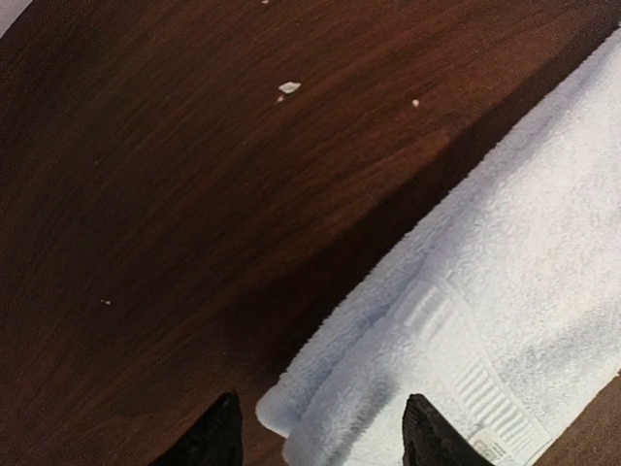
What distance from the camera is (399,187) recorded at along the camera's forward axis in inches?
5.24

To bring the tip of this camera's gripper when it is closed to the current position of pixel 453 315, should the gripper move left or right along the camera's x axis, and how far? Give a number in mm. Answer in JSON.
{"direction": "right", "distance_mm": 52}

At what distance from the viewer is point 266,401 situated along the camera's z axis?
0.12 meters

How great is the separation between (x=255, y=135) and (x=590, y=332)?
0.642 feet

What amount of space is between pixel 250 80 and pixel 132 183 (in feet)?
0.22

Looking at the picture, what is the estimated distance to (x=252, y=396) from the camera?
0.452 feet

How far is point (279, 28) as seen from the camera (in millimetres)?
124

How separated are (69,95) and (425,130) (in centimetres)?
17.4

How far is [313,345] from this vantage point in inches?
4.70

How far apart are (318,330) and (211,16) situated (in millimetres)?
148

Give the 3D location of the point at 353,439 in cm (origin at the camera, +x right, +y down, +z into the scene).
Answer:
(1.3, 7.3, 10.6)

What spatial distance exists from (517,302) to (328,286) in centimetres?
8.6

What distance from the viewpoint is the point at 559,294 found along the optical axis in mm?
128

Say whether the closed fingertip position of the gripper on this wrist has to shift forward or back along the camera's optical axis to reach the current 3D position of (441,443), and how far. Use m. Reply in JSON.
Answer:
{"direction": "back", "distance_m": 0.030}

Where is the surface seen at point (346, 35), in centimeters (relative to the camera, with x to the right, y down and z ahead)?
(1.3, -9.3, 12.6)

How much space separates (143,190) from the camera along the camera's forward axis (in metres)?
0.13

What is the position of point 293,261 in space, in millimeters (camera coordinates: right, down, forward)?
(-10, 8, 133)

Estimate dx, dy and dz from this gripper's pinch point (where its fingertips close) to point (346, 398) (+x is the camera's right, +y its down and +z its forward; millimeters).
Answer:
(9, 2, 14)

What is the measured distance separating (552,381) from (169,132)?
221 mm

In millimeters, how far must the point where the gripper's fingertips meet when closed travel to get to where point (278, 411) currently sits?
31

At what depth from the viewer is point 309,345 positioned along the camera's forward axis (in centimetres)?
12.1

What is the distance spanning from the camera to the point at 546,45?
0.430 feet
